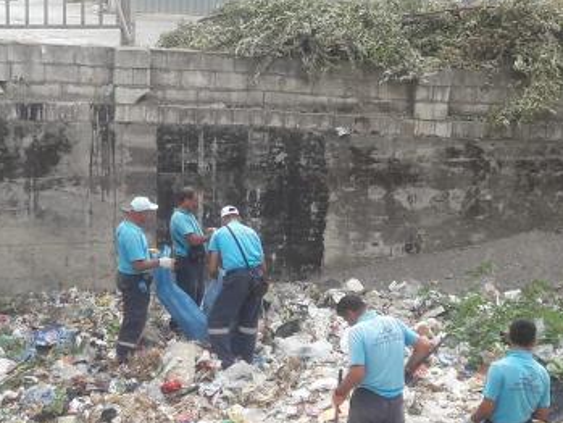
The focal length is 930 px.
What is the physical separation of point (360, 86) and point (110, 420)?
15.4 ft

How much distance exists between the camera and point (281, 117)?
32.3 feet

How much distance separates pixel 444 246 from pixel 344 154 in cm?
152

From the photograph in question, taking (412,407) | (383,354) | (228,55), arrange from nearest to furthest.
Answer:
(383,354) < (412,407) < (228,55)

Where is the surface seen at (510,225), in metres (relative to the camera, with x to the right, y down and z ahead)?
(2.50, 0.15, 10.40)

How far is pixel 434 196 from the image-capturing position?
1019cm

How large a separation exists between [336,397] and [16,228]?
5.58 m

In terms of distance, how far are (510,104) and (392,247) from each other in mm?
1968

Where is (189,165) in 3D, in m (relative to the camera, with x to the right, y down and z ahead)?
(-0.98, -0.49, 9.84)

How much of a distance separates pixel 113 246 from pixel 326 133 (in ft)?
8.49

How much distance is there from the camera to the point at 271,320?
917 centimetres

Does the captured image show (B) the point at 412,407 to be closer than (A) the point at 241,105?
Yes

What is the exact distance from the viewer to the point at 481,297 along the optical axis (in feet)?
30.3

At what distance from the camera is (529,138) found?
10127mm

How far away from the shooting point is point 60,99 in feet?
31.4

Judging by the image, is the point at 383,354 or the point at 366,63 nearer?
the point at 383,354

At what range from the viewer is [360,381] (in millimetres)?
5143

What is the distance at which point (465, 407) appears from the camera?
703 cm

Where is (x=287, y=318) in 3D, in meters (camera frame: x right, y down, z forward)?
(0.06, 1.04, 9.10)

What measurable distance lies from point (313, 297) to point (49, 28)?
4.07 m

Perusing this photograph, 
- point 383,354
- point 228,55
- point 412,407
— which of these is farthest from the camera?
point 228,55

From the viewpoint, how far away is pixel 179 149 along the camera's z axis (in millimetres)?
9801
